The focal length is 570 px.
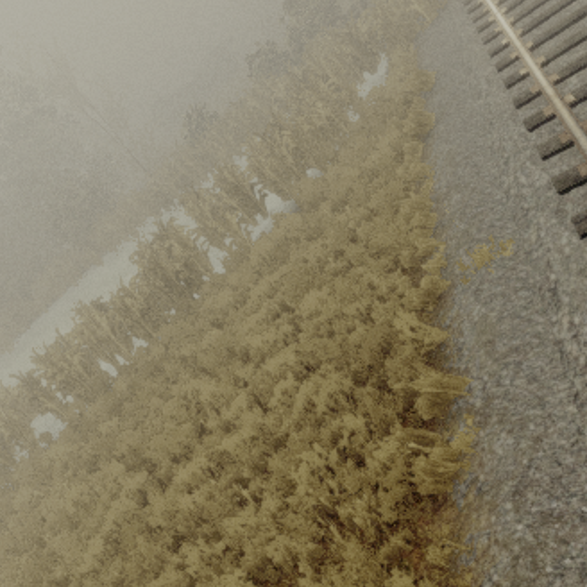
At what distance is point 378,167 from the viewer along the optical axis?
42.2 feet

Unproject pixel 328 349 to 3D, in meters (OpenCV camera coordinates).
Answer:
(0.43, 0.83, 8.47)

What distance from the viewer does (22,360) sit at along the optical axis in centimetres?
2636

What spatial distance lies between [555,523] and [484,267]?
12.2ft

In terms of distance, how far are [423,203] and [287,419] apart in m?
4.59

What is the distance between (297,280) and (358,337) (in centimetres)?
246

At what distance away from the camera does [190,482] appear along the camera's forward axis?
829 cm

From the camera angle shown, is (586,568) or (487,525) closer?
(586,568)

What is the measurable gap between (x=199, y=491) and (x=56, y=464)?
5.78m

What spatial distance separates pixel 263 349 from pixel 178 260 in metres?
5.69

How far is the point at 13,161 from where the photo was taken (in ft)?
106

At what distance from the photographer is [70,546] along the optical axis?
9360 millimetres

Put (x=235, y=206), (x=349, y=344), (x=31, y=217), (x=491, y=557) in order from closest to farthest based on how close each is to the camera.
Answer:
(x=491, y=557) → (x=349, y=344) → (x=235, y=206) → (x=31, y=217)

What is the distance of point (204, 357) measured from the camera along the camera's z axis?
11.3 meters

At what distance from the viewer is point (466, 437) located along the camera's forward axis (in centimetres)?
594

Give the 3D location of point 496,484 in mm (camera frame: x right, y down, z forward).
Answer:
(1717, 1691, 5396)

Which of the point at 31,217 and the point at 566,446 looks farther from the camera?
the point at 31,217

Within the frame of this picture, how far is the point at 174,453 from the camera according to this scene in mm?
9667

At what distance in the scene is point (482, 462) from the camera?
575cm

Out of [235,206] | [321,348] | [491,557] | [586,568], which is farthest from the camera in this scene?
[235,206]

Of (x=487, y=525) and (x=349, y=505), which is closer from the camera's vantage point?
(x=487, y=525)

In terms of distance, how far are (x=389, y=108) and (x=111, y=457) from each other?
10742 millimetres
